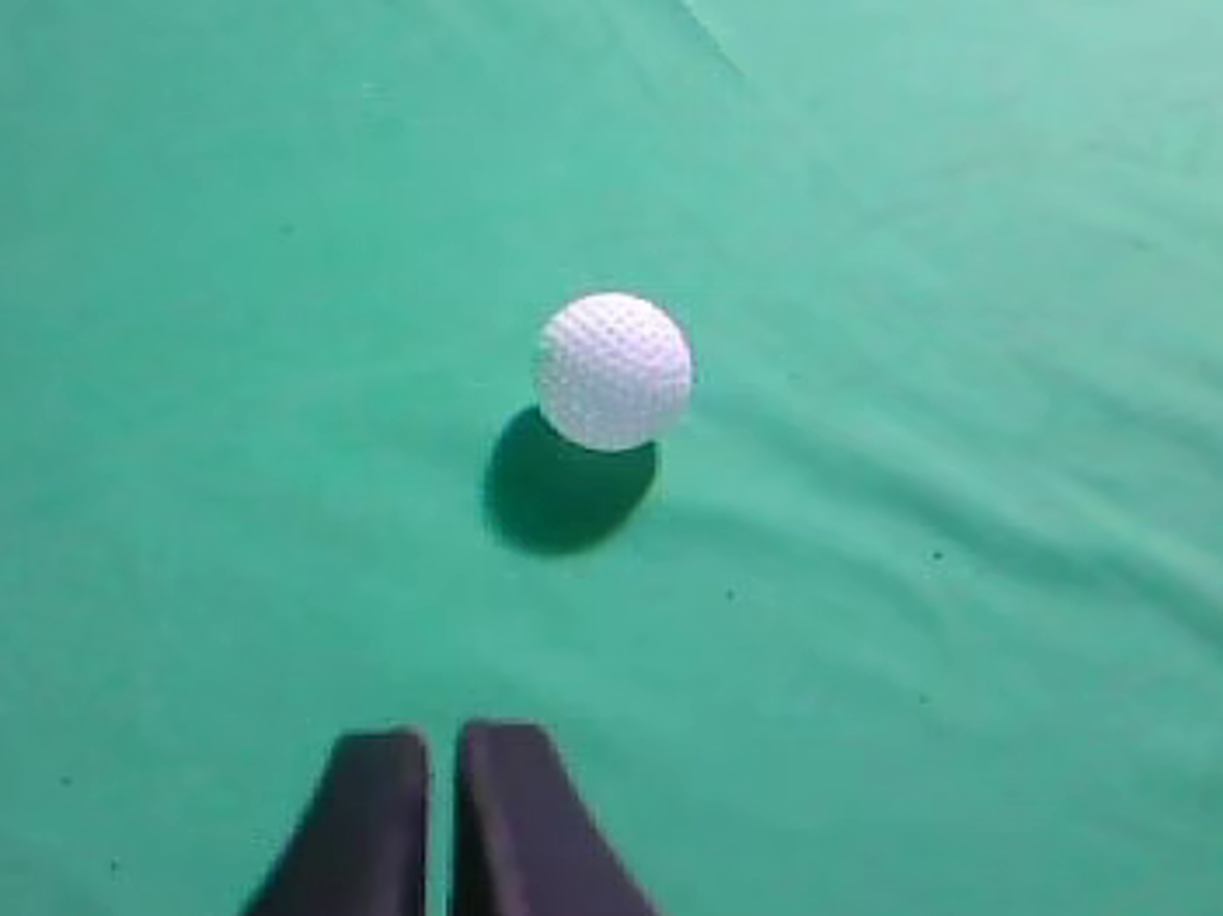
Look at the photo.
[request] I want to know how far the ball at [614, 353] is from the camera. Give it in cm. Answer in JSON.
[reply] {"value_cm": 41.5}
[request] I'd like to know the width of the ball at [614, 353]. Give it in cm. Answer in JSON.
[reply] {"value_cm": 3.7}
